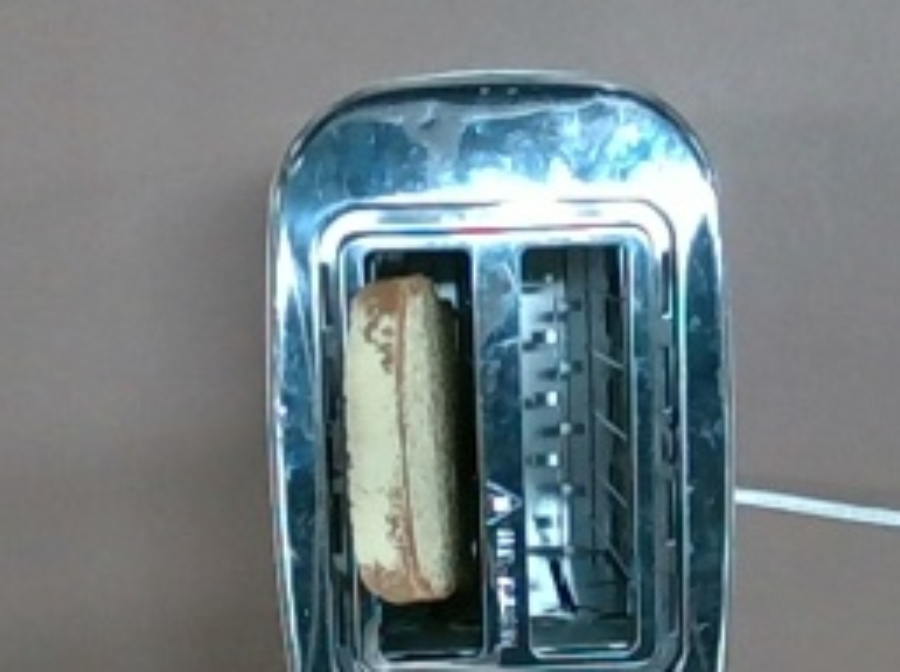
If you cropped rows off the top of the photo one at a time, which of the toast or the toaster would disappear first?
The toaster.

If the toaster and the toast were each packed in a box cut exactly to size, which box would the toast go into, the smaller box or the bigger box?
The smaller box.

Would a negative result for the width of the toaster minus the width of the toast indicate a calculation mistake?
Yes.

